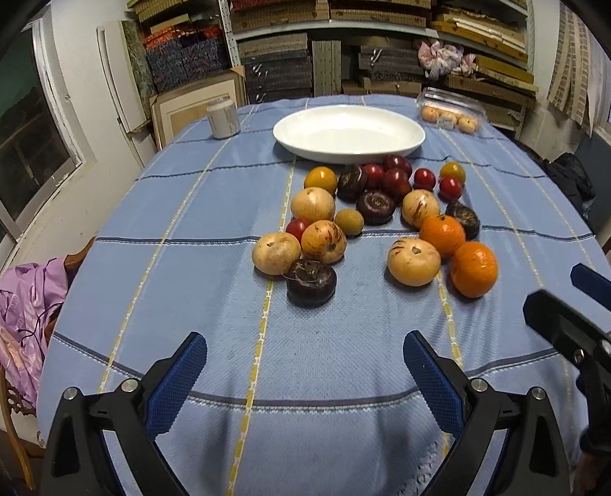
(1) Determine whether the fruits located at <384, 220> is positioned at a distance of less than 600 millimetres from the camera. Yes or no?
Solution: Yes
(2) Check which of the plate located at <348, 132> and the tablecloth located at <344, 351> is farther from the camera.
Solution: The plate
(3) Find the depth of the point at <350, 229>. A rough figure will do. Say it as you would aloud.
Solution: Two hundred thirty-nine millimetres
